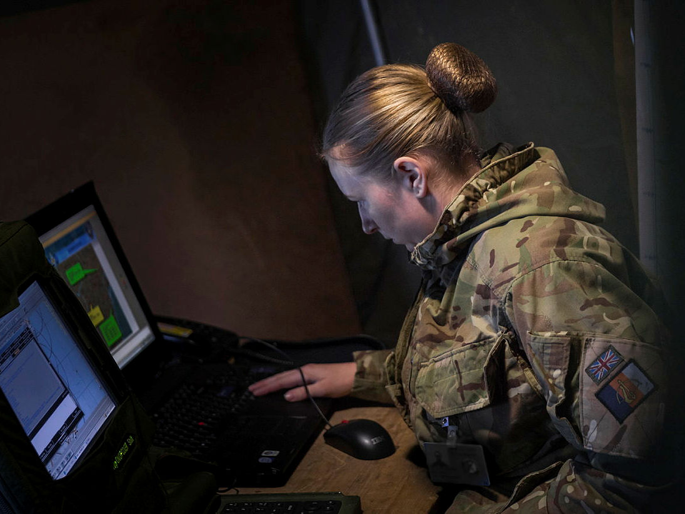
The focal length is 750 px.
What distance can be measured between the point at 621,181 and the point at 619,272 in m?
0.49

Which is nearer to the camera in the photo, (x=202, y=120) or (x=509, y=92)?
(x=509, y=92)

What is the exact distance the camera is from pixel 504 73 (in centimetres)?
155

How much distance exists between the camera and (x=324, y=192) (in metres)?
2.02

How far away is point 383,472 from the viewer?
3.91ft

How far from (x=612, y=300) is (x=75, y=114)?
1.39 m

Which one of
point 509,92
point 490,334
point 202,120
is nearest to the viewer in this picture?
point 490,334

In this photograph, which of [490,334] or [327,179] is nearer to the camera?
[490,334]

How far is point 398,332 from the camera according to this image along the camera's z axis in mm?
2087

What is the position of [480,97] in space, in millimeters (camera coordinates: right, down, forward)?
(215, -248, 1157)

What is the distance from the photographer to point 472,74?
3.76ft

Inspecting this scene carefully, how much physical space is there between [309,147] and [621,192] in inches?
32.4

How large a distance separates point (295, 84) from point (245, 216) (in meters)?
0.39

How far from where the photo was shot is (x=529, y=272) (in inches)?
40.3

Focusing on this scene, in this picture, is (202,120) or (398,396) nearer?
(398,396)

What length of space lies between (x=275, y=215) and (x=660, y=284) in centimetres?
164

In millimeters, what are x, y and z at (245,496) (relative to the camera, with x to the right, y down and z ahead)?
(-143, 354, 1101)

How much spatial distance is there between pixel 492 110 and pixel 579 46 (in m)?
0.23

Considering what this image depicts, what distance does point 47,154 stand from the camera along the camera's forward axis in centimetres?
180

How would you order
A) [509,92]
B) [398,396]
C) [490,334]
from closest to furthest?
[490,334]
[398,396]
[509,92]

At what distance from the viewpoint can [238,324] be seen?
2201 millimetres

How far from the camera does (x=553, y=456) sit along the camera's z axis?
1109 mm

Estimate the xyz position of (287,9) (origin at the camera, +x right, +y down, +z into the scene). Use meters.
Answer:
(-0.14, -0.62, 1.85)
